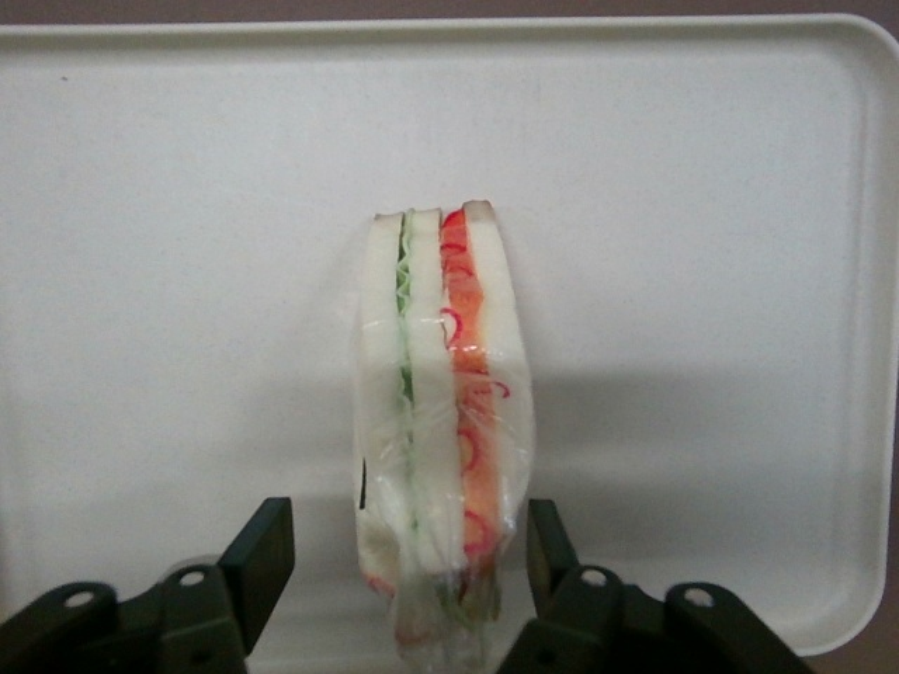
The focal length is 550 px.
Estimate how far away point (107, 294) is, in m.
0.211
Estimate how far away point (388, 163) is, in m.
0.211
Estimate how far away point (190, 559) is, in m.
0.225
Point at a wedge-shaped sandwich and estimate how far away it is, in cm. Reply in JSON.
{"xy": [443, 421], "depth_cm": 13.9}
